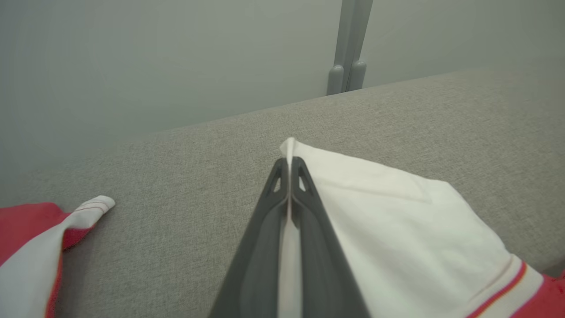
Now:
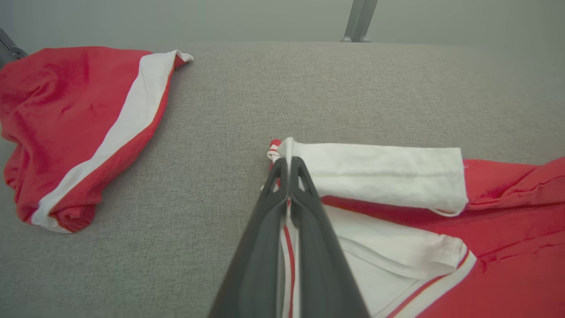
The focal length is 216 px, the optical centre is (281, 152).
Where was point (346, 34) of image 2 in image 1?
[336, 63]
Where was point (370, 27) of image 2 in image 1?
[363, 50]
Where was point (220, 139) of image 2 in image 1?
out of view
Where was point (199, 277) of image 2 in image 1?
out of view
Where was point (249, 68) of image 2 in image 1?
[207, 208]
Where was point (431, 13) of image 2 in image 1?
[433, 21]
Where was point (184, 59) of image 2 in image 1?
[91, 220]
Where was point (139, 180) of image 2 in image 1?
out of view
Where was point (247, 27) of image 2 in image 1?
[213, 79]
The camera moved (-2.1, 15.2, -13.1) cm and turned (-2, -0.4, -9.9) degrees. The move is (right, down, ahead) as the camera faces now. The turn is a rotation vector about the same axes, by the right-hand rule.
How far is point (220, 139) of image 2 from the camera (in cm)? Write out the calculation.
In image 1: out of view, so can't triangulate
Depth ≈ 23.2 cm
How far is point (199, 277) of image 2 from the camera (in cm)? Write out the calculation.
In image 1: out of view, so can't triangulate
Depth ≈ 16.3 cm
